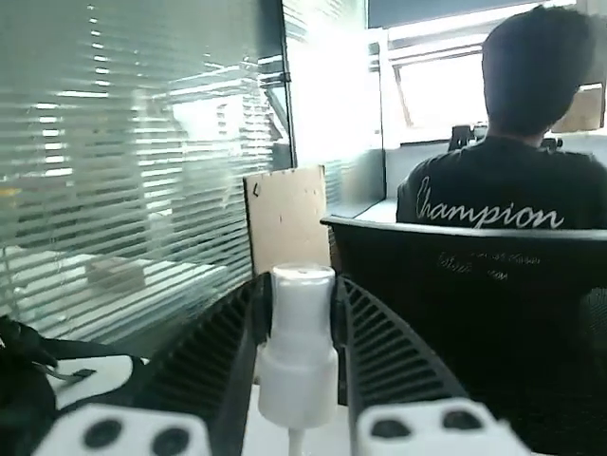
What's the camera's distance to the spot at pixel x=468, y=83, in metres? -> About 2.125 metres.
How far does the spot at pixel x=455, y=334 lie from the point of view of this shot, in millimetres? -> The camera is 647 millimetres from the spot at pixel x=455, y=334.
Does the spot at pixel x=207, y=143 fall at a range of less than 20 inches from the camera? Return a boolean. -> False
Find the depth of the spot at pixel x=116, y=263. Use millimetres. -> Somewhere near 986 millimetres.
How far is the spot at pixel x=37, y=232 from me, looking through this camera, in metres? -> 0.844 metres, roughly.
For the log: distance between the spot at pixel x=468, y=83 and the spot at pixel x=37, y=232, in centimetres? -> ~198.3 centimetres
